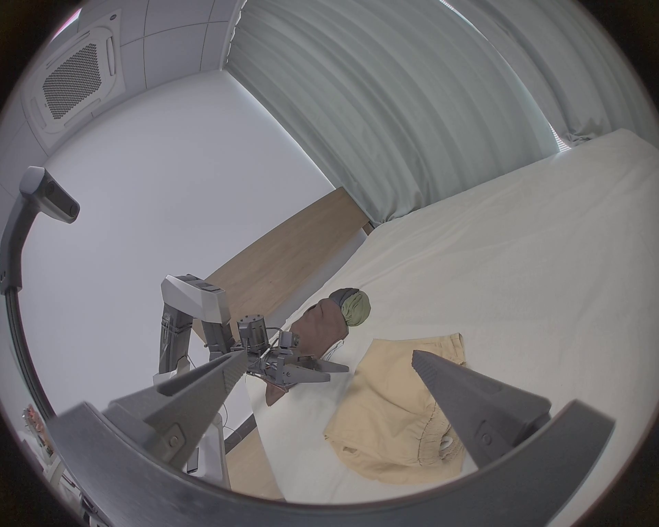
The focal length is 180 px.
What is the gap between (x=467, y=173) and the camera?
2.701 ft

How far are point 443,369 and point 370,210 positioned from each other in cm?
152.1

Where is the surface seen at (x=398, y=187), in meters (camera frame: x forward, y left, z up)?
(1.184, -0.509, 0.553)

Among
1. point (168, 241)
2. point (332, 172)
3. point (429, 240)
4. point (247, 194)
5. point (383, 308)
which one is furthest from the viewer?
point (332, 172)

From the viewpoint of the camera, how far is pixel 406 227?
101.0 centimetres

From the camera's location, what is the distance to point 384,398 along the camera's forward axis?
0.255 metres

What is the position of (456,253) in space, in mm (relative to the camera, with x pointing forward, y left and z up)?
(497, -412, 34)

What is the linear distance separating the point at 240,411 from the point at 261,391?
0.559m

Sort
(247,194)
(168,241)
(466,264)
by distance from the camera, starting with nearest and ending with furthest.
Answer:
(466,264) < (168,241) < (247,194)

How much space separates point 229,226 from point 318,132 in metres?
1.017

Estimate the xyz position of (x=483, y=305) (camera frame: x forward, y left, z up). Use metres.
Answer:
(0.292, -0.323, -0.086)

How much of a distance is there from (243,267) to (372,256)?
29.77 inches

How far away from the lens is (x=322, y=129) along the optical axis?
120.1 cm

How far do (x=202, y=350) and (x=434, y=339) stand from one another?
3.553ft

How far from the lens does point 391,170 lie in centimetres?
112.9

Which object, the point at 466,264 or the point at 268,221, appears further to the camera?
the point at 268,221

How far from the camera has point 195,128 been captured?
98.2 centimetres

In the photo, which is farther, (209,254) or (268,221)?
(268,221)

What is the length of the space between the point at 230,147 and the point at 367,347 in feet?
5.151

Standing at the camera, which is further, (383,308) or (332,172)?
(332,172)

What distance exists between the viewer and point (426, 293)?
0.456m

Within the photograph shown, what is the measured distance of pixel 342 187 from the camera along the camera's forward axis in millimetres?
1471

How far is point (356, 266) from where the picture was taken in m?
1.015
